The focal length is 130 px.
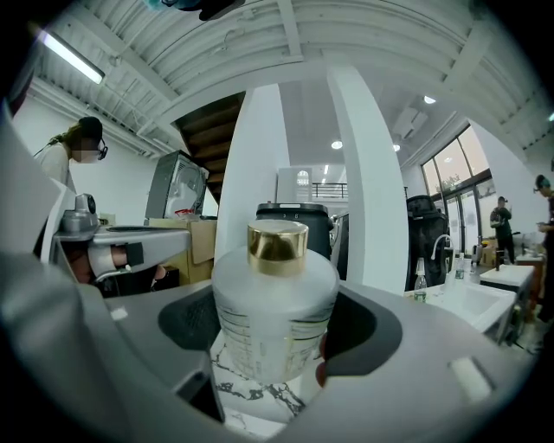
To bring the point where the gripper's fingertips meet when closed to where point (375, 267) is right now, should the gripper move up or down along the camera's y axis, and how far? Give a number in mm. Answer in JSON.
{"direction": "down", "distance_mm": 145}

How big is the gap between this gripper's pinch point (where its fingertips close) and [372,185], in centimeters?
58.9

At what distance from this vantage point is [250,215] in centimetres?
119.9

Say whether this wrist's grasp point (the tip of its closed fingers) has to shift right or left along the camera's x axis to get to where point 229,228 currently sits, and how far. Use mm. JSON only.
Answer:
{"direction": "left", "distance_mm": 323}

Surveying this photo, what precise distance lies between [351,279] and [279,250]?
707 millimetres

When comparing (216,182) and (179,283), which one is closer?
(179,283)

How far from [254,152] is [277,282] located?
1.376 m

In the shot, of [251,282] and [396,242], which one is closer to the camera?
[251,282]

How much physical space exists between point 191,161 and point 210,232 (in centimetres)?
118.9

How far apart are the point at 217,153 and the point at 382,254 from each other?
2391 millimetres

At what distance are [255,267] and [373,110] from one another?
0.959 meters

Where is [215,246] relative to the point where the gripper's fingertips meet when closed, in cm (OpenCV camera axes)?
(-42.1, 14.2, 75.4)

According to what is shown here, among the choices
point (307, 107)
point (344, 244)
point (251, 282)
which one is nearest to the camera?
point (251, 282)

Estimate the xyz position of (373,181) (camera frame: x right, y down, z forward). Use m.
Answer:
(0.413, -0.159, 0.481)

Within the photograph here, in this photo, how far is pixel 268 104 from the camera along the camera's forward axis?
1544mm

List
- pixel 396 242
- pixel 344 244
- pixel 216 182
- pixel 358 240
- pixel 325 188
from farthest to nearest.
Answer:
pixel 325 188, pixel 216 182, pixel 344 244, pixel 358 240, pixel 396 242

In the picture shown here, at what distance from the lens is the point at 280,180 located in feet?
6.584

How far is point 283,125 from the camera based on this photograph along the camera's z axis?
8.366ft

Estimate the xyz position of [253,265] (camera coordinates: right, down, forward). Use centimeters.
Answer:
(-1.5, 2.8, 7.6)

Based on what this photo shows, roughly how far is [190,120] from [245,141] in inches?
56.77

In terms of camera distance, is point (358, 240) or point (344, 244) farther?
point (344, 244)

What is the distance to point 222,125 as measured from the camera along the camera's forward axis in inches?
65.05

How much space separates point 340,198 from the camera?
15.257ft

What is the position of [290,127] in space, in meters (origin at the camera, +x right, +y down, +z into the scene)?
(0.417, -2.895, 3.704)

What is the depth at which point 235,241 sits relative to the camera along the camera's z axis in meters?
0.946

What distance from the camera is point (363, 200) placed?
483 mm

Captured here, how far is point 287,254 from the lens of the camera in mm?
71
